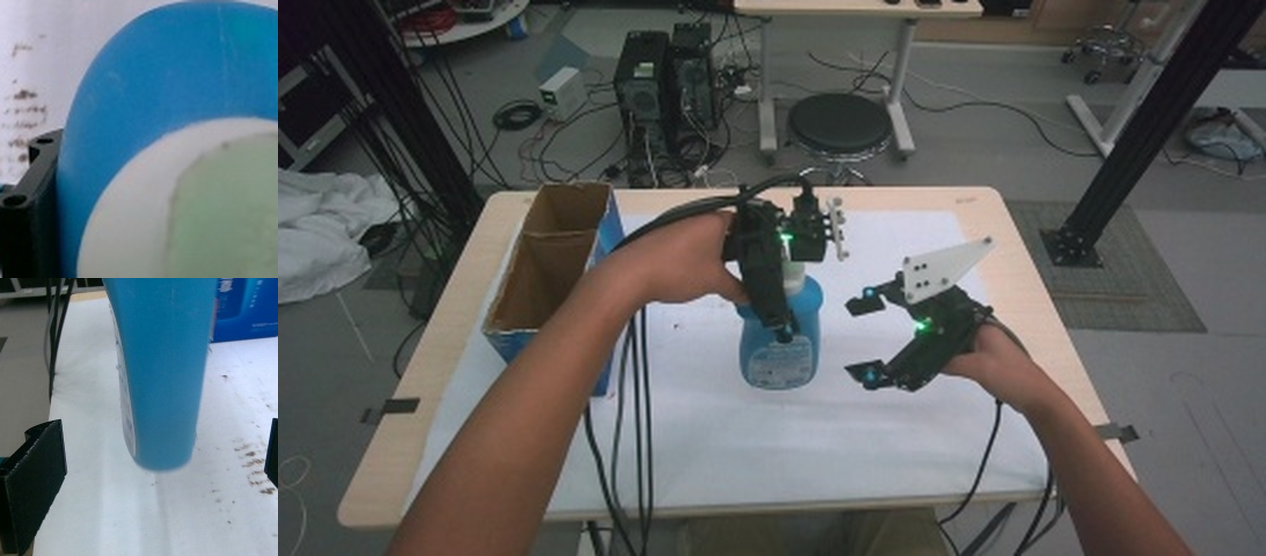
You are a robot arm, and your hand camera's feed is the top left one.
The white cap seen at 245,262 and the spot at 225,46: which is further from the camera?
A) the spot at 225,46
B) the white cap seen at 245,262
A
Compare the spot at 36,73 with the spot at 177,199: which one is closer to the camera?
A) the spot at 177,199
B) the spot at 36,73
A
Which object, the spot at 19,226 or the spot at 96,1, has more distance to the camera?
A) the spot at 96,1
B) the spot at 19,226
A
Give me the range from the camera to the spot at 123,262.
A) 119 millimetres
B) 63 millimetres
B
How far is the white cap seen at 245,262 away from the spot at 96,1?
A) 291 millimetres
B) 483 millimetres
A
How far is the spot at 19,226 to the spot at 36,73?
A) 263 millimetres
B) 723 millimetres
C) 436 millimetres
A
